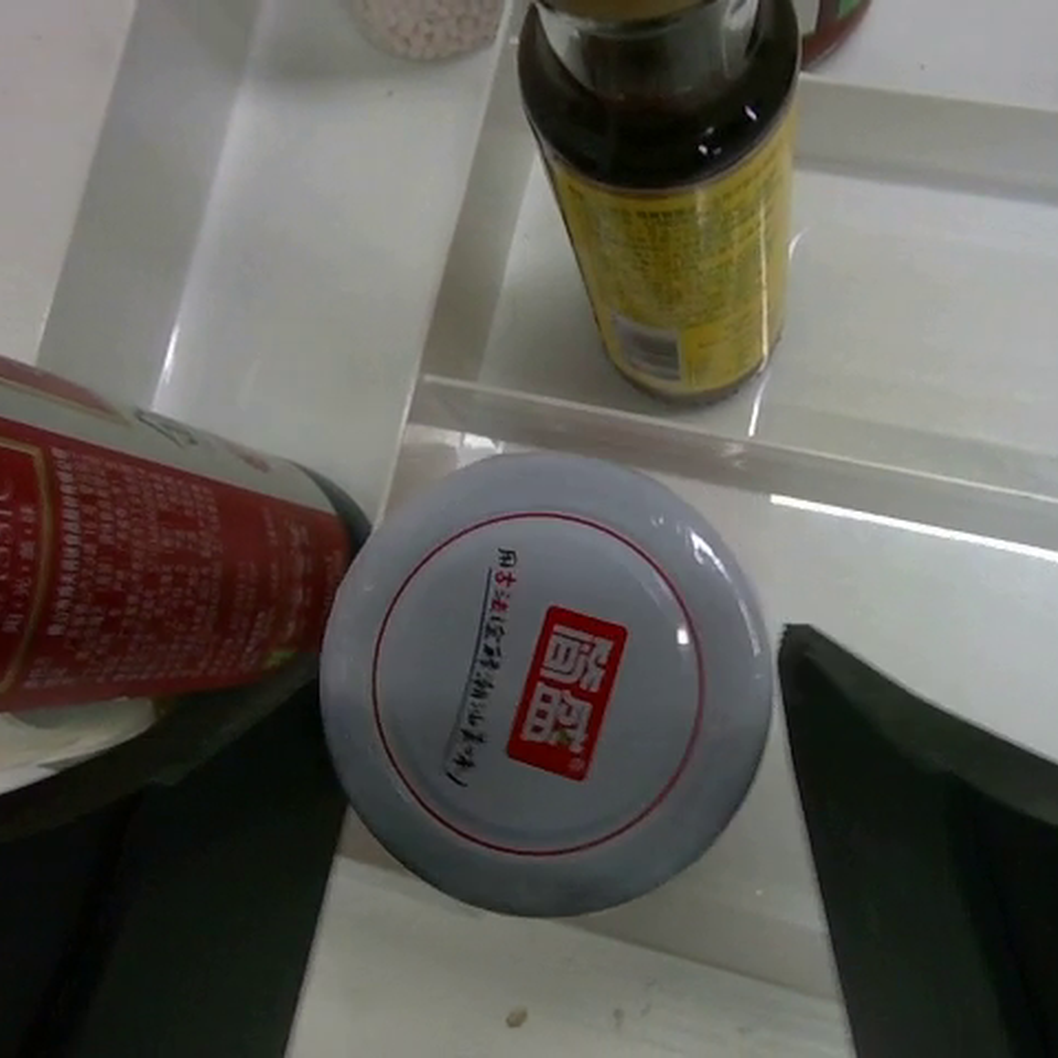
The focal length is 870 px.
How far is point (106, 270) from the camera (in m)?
0.212
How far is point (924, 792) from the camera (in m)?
0.083
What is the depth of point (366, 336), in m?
0.230
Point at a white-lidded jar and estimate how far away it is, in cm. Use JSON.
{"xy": [549, 666], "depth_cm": 11.0}
